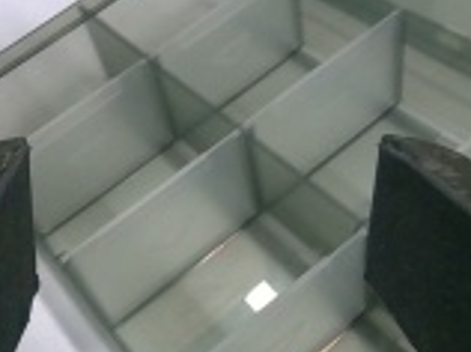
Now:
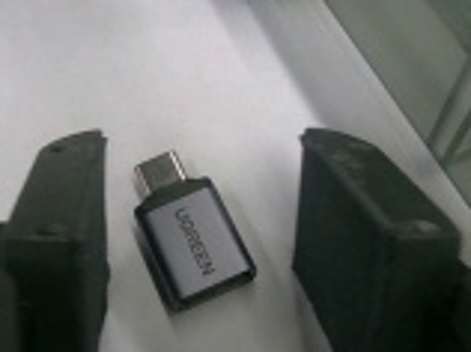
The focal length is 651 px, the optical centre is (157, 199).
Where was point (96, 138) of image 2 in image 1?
on the gripper
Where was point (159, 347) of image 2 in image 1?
out of view
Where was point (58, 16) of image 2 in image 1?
out of view
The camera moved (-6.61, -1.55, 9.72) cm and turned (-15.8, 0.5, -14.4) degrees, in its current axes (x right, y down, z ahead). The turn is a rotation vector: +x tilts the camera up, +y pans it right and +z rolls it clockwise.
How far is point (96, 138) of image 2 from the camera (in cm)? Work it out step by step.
Same point in image 1: it moves with the camera, so can't triangulate
Estimated depth ~ 10.0 cm
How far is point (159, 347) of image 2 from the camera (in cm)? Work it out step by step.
Same point in image 1: out of view, so can't triangulate
Estimated depth ~ 10.5 cm
